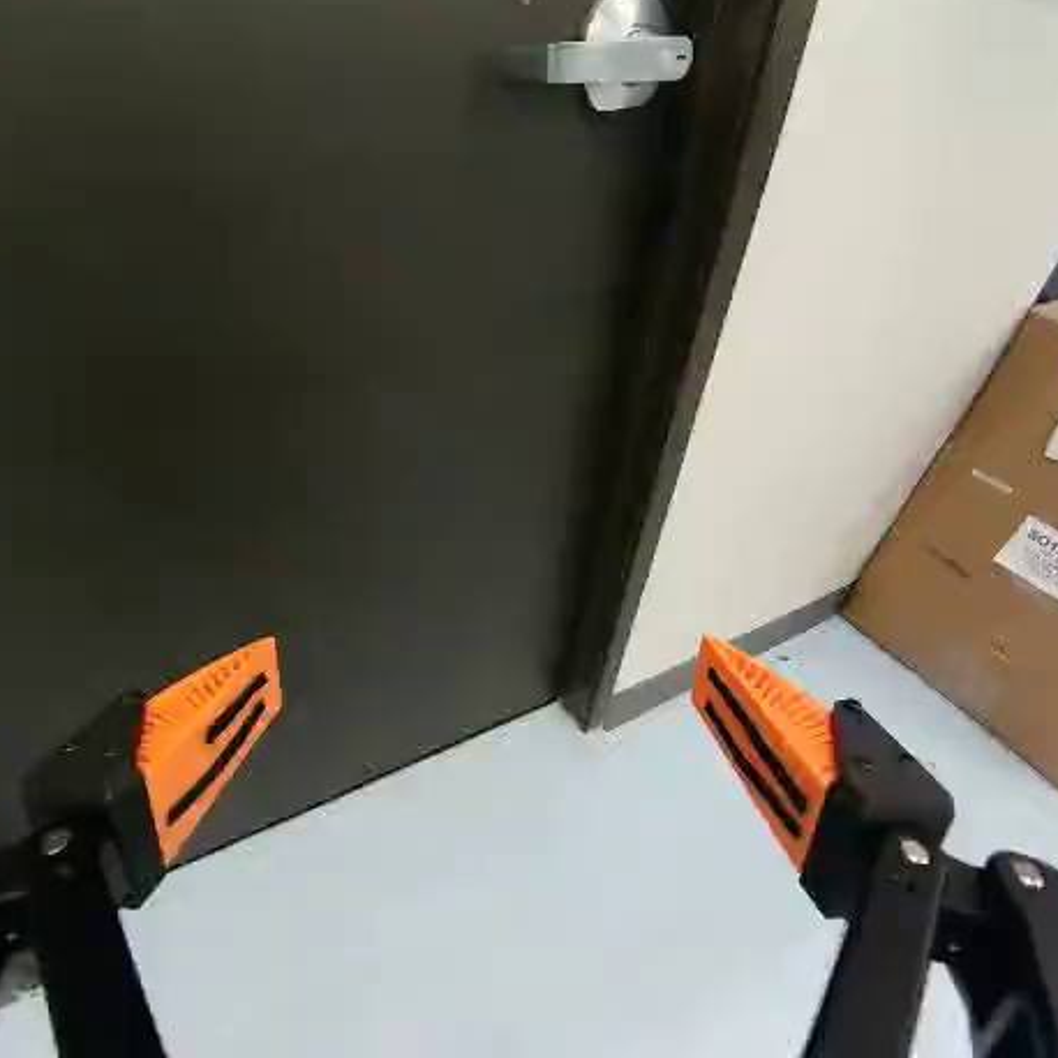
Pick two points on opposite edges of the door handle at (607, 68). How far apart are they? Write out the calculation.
Physical size: about 6.9 cm
Endpoints: (585, 30), (631, 108)
Apparent size = sqrt((631 - 585)^2 + (108 - 30)^2) = 91 px
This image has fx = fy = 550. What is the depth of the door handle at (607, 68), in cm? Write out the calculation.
Depth = focal length * physical size / apparent size = 550 * 6.9 / 91 = 41.7 cm
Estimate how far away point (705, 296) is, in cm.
53.2
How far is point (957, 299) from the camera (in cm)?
74.8
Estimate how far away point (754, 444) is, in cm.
74.9
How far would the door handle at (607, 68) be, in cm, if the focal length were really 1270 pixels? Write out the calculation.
Depth = focal length * physical size / apparent size = 1270 * 6.9 / 91 = 96.3 cm
